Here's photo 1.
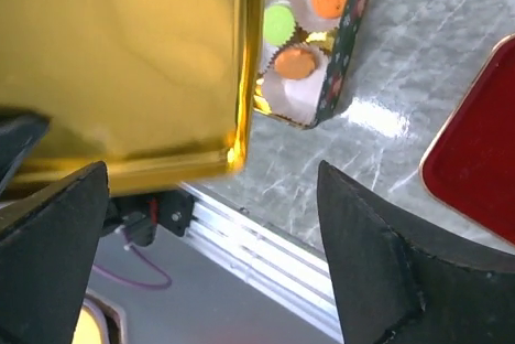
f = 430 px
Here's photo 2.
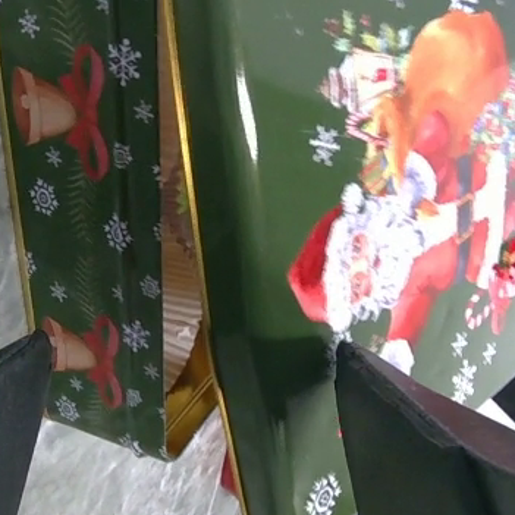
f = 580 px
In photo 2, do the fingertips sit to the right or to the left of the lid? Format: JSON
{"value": "left"}

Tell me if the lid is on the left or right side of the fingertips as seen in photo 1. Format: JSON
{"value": "left"}

